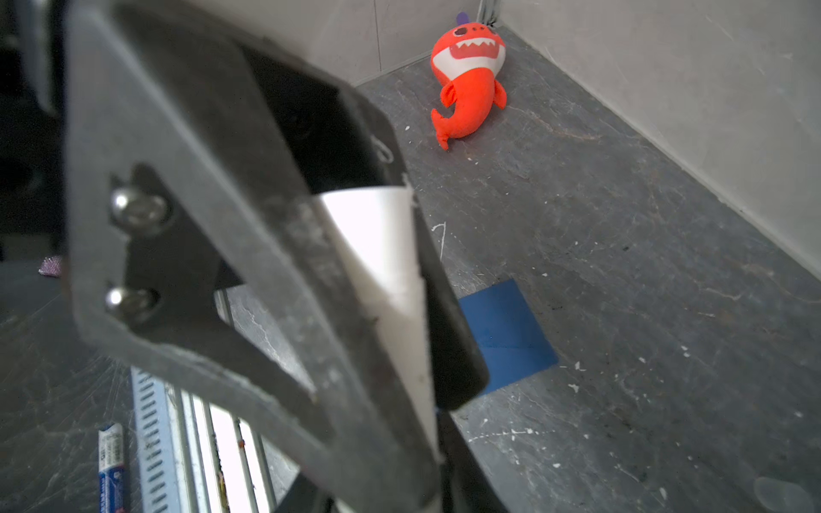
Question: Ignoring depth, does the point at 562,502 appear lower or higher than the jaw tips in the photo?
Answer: Lower

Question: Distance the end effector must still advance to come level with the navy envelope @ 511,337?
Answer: Approx. 217 millimetres

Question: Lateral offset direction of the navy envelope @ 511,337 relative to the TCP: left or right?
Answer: Right

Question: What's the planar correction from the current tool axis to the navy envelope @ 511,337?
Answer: Right by 153 millimetres / down by 161 millimetres

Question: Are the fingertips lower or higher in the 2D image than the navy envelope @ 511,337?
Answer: Lower

